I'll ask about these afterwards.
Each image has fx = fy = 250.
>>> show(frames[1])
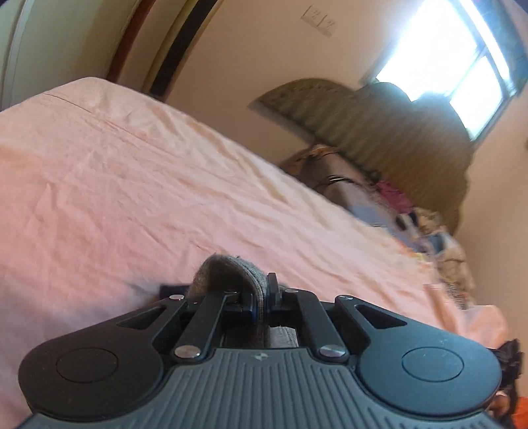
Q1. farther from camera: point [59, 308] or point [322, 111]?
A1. Point [322, 111] sits farther back.

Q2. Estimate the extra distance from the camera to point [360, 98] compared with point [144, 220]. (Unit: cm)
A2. Around 85.2 centimeters, I think.

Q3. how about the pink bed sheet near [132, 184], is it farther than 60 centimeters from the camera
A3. No

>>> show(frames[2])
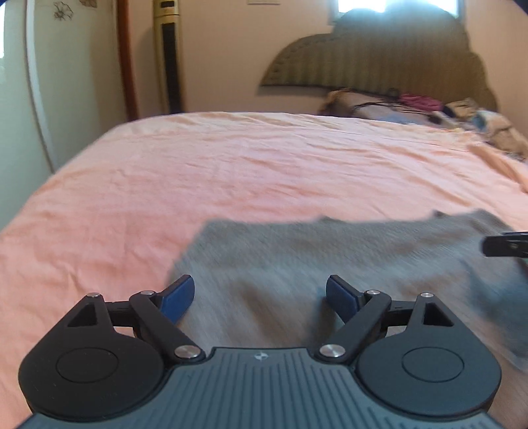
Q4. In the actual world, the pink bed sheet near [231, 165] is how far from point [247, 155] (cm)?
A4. Close to 4.1 centimeters.

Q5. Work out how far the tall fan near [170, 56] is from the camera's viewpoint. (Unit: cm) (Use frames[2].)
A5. 87.5 centimeters from the camera.

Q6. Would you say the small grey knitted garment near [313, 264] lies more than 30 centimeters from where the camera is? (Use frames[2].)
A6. No

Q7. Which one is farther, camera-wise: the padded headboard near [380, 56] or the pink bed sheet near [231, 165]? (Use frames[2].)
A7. Probably the padded headboard.

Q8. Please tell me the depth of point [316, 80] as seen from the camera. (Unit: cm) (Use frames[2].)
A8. About 116.4 centimeters.

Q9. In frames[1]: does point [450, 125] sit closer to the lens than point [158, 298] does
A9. No

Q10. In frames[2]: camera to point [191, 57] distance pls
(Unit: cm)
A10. It's roughly 105.4 centimeters from the lens.

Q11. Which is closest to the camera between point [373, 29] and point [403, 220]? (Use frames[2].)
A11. Pretty sure it's point [403, 220].

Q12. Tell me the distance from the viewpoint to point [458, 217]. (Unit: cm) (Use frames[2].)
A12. Point [458, 217] sits about 24.9 centimeters away.

